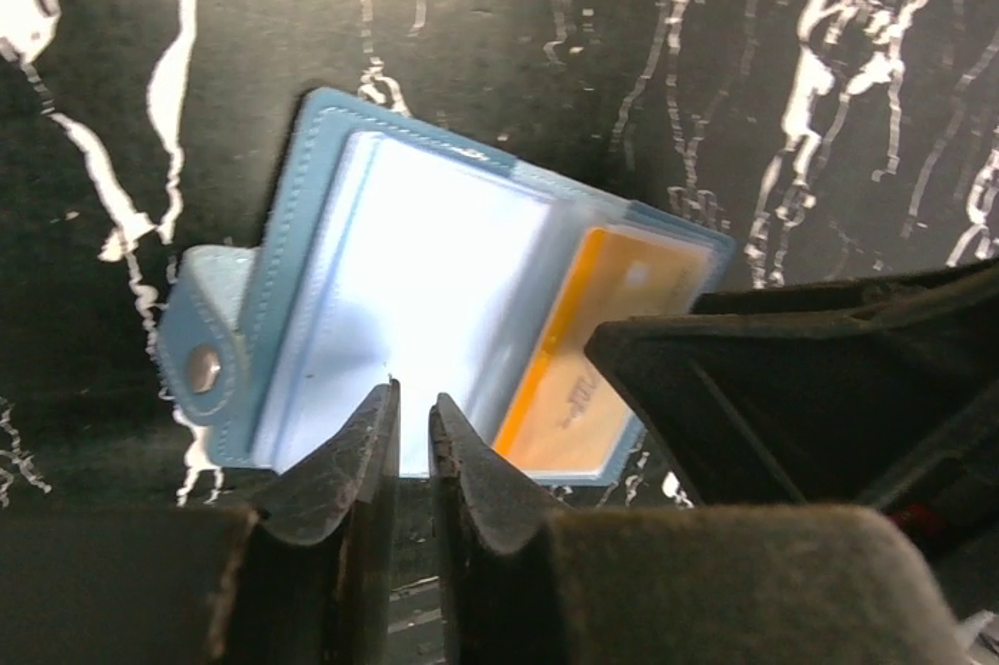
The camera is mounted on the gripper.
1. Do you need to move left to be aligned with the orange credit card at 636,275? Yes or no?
no
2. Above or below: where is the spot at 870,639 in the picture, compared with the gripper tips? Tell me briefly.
The spot at 870,639 appears below the gripper tips in the picture.
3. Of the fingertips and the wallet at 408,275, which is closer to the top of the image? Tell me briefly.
The wallet at 408,275 is nearer the top of the image than the fingertips.
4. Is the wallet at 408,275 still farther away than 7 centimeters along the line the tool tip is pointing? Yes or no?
no
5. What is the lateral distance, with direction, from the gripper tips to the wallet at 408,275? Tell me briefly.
Just about 0.1 centimeters left.
